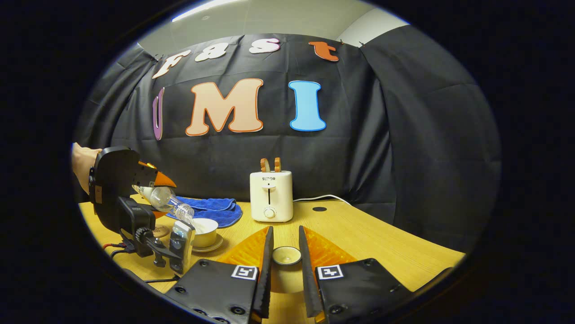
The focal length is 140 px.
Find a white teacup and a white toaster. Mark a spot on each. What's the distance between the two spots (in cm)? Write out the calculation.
White teacup: pixel (204, 224), depth ≈ 24.4 cm
White toaster: pixel (270, 183), depth ≈ 40.4 cm
Gap in the image plane ≈ 15.2 cm
Depth gap = 40.4 - 24.4 = 16.0 cm
Straight-line distance = √(gap in the image plane² + depth gap²) = √(15.2² + 16.0²) = 22.1 cm
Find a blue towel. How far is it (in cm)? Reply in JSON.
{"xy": [218, 209], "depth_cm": 45.1}
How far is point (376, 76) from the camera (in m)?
0.616
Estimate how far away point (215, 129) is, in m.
0.595
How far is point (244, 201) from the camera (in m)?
0.672
